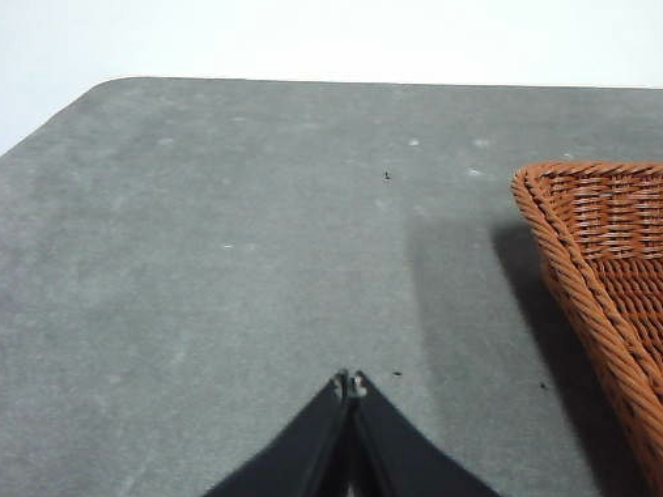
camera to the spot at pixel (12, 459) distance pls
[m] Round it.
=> 0.26
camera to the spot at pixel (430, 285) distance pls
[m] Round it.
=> 0.37
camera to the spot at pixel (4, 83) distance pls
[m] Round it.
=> 0.74
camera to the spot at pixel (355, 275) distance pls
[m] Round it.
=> 0.38
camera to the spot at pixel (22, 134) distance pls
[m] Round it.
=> 0.77
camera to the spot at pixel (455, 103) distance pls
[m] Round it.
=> 0.67
